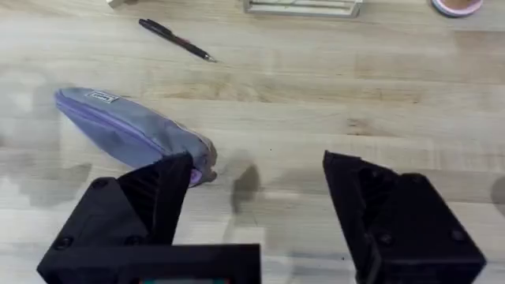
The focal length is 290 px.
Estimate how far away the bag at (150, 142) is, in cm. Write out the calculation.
True span ~ 23.3 cm
Endpoints: (54, 95), (216, 175)
Span in the image = sqrt((216 - 54)**2 + (175 - 95)**2) = 181 px
Depth = focal length * true span / span in the image = 290 * 23.3 / 181 = 37.3 cm
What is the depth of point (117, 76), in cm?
46.2
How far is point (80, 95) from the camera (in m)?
0.369
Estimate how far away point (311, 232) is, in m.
0.411
